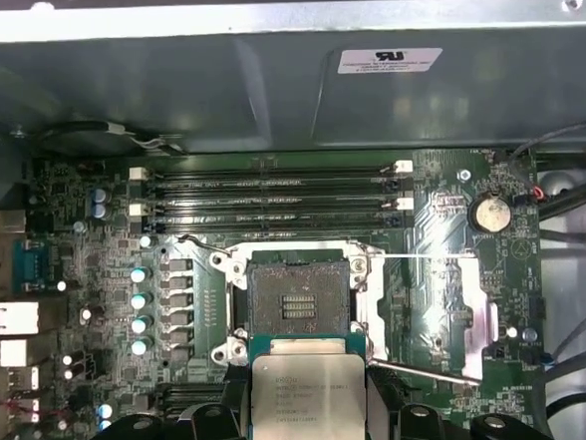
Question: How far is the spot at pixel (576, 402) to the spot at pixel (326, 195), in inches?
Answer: 7.6 inches

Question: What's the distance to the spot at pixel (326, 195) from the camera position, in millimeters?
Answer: 232 millimeters

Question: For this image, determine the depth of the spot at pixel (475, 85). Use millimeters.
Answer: 146 millimeters

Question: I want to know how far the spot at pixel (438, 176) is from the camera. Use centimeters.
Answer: 23.5 centimeters

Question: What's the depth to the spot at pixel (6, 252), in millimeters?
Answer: 214 millimeters

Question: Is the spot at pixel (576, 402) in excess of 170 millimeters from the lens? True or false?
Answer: true

